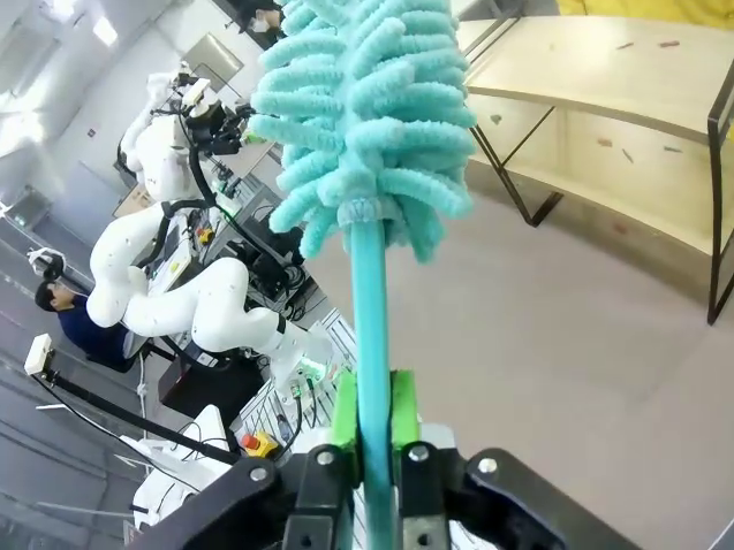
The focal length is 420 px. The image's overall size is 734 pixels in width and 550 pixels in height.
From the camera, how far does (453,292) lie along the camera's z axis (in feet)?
2.676

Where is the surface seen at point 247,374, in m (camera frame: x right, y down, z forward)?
(-0.734, 0.607, 2.441)

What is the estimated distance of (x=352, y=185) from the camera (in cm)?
11.4

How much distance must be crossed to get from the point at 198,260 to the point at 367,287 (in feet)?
8.094

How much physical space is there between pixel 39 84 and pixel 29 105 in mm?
321

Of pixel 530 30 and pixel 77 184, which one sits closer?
pixel 530 30

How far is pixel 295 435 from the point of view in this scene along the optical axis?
1.025m

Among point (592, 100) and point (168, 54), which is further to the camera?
point (168, 54)

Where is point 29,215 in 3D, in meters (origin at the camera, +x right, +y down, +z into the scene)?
(-4.872, -0.878, 4.602)

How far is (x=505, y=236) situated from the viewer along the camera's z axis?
80.9 centimetres

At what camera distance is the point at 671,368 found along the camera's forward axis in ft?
1.523

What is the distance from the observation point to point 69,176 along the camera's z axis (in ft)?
17.180

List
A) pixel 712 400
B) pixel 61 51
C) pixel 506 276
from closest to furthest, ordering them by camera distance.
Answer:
1. pixel 712 400
2. pixel 506 276
3. pixel 61 51

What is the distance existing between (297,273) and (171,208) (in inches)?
70.08

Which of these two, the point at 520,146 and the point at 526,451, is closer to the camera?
the point at 526,451

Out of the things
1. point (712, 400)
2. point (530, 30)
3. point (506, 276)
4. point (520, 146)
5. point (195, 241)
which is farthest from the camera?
point (195, 241)

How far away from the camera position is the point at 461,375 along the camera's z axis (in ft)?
2.288

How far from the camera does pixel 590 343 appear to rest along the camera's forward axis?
1.877ft

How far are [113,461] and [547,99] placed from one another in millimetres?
3882

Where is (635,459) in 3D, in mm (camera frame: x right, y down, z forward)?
(352, 241, 431)

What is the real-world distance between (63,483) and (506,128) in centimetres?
362.1

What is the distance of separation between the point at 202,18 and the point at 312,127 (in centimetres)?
727.3

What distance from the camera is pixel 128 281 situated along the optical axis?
1.001 metres
